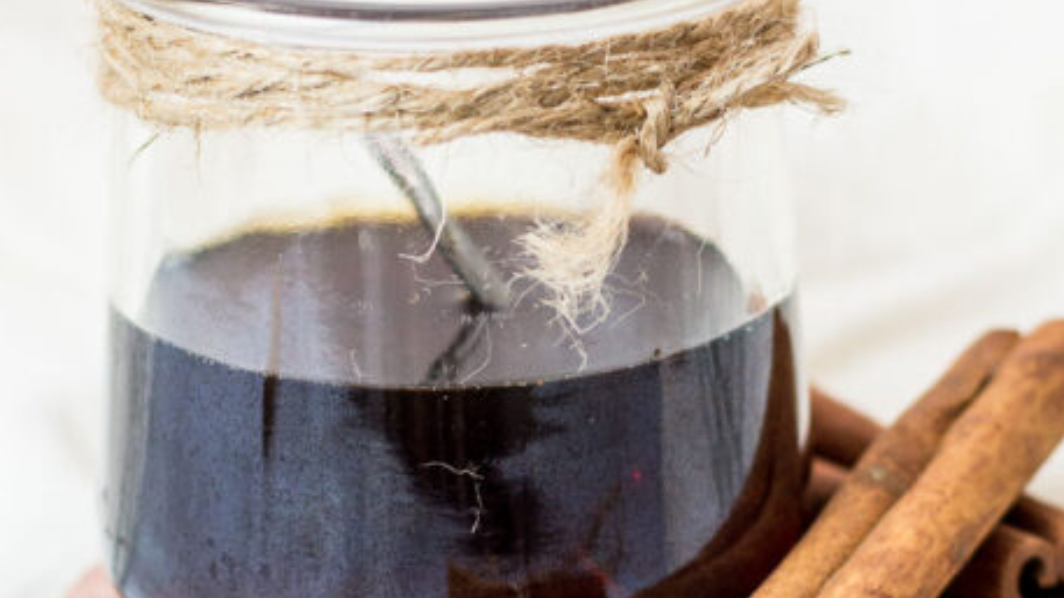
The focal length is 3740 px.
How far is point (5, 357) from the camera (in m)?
0.478
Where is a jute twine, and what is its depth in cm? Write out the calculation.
Location: (478, 84)
Edge pixels: (101, 26), (816, 61)
Span in pixels = √((816 − 101)² + (61 − 26)²) = 716 px
Real span ≈ 6.9 cm
Distance from the camera = focal length × real span ÷ span in pixels = 3740 × 6.9 ÷ 716 = 36.0 cm
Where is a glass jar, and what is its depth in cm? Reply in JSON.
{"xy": [380, 361], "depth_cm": 36.4}
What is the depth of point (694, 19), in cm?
36.2
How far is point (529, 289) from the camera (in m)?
0.369
